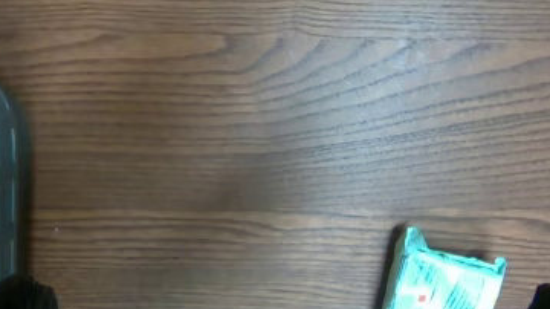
If the gripper moves left in the camera's view, relative to the packet near (443, 286) is it heading away from it or toward it?
[1] away from it
[2] toward it
1
From the wrist camera's view, if the gripper slides right, is it moving away from or toward the packet near (443, 286)?
[1] toward
[2] away from
1
